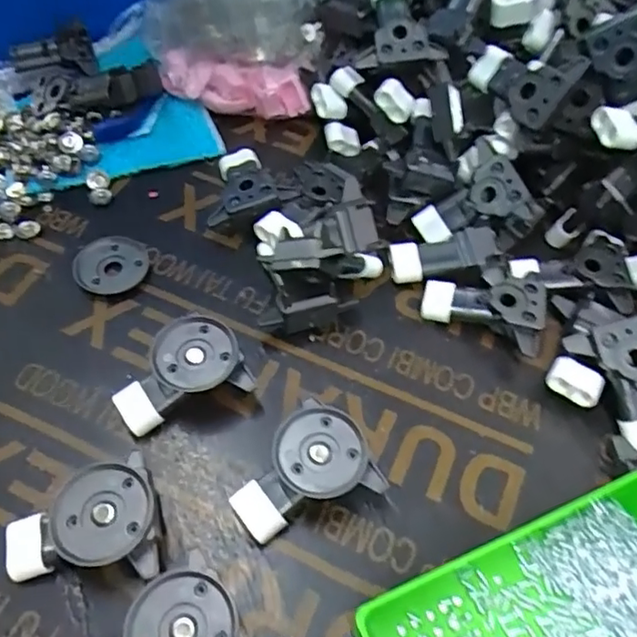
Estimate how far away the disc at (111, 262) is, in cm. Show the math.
Endpoints: (72, 265), (150, 265)
True size: about 4.7 cm
Apparent size = 150 - 72 = 78 px
Focal length: about 580 px
Depth = focal length * true size / apparent size = 580 * 4.7 / 78 = 34.9 cm
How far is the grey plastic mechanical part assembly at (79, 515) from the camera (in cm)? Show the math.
Endpoints: (5, 528), (161, 527)
True size: about 6.9 cm
Apparent size = sqrt((161 - 5)^2 + (528 - 527)^2) = 156 px
Depth = focal length * true size / apparent size = 580 * 6.9 / 156 = 25.7 cm
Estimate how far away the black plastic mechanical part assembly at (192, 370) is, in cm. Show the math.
Endpoints: (111, 399), (239, 346)
True size: about 7.1 cm
Apparent size = sqrt((239 - 111)^2 + (399 - 346)^2) = 139 px
Depth = focal length * true size / apparent size = 580 * 7.1 / 139 = 29.6 cm
